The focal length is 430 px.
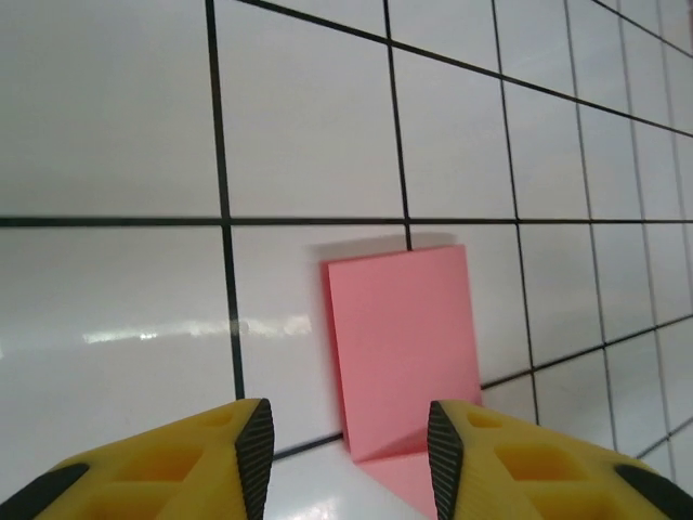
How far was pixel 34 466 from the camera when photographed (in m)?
0.135

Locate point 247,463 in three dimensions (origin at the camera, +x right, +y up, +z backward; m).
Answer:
(-0.017, -0.035, -0.075)

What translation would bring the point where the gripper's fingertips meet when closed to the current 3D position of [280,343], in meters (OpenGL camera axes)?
(-0.029, -0.001, -0.092)

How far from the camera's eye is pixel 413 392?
224 mm

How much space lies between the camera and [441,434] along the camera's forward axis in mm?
81

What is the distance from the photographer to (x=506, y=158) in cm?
28.7

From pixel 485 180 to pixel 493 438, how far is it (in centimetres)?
22.7

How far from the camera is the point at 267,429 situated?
8.9 cm

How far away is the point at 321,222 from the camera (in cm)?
20.2

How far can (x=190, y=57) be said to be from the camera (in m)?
0.173

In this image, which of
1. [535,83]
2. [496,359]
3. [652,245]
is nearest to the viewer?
[496,359]

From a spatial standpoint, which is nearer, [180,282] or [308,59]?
[180,282]

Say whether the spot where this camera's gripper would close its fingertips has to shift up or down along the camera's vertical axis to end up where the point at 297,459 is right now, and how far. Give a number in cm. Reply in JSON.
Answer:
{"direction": "down", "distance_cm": 5.1}

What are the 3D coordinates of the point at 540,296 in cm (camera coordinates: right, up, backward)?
(13.6, -2.3, -29.6)

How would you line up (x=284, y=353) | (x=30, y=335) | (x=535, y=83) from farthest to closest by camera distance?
(x=535, y=83) > (x=284, y=353) > (x=30, y=335)

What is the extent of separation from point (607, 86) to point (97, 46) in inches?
15.94

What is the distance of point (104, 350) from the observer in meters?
0.148

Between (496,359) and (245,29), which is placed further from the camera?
(496,359)

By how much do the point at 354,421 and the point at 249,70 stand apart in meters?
0.167

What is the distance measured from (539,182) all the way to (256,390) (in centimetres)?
24.6

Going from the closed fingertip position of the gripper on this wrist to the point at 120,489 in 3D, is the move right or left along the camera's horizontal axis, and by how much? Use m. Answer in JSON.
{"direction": "left", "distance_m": 0.032}

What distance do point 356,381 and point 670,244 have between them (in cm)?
40.5

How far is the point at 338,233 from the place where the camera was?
0.678 feet

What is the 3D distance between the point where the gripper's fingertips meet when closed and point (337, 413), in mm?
111

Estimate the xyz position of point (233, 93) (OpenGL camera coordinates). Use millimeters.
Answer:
(-48, 72, -182)

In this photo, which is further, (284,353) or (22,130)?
(284,353)

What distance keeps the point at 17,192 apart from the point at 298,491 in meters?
0.156
